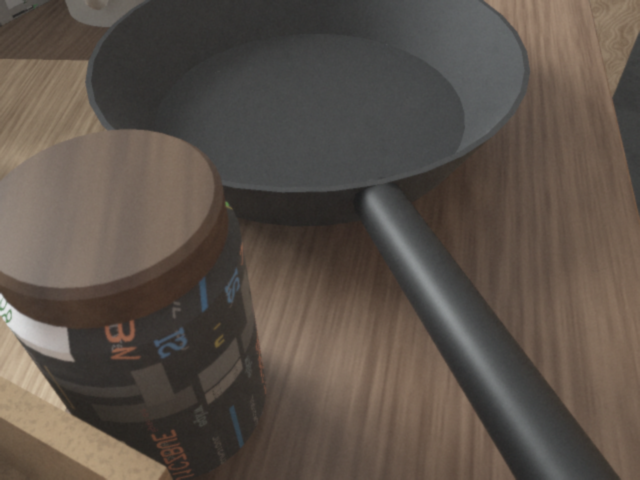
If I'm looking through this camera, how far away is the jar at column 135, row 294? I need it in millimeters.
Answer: The range from the camera to the jar at column 135, row 294 is 134 mm.
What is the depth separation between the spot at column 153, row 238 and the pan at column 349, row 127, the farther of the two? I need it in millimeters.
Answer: How much farther the pan at column 349, row 127 is than the spot at column 153, row 238 from the camera: 202 mm.
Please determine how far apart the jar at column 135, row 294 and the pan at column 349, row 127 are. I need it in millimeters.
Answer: Going straight from the jar at column 135, row 294 to the pan at column 349, row 127 covers 230 mm.
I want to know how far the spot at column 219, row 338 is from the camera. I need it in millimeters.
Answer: Along the camera's viewing axis, the spot at column 219, row 338 is 162 mm out.
